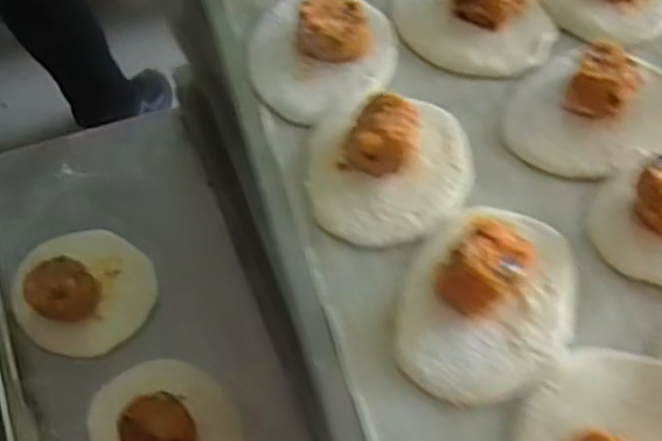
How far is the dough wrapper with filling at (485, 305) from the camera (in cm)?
35.4
